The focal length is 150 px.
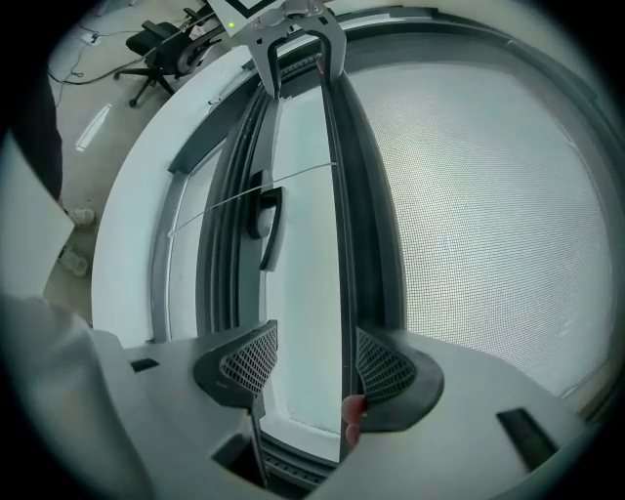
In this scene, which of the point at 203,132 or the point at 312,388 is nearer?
the point at 312,388

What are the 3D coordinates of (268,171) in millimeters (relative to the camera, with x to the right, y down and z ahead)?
(-81, -136, 229)

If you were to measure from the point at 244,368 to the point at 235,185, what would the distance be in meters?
0.234

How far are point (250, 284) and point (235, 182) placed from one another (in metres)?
0.160

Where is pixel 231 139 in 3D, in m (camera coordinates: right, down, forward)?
(-0.166, -0.223, 0.230)

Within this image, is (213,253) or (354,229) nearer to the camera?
(354,229)

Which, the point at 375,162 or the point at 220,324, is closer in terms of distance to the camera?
the point at 375,162

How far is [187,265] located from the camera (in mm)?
423

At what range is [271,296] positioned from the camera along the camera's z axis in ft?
0.729

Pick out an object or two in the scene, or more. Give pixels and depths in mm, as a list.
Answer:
- bar (367, 245): 111 mm

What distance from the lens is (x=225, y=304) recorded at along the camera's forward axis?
169 mm

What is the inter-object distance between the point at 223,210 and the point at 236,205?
2.1 centimetres

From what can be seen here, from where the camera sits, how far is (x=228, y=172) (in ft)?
0.655

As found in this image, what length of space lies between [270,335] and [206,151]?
0.782 meters

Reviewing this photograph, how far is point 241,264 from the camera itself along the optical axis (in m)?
0.193

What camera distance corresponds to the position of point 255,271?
8.31 inches

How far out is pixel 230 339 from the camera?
7.1 cm

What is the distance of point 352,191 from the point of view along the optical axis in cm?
11.8
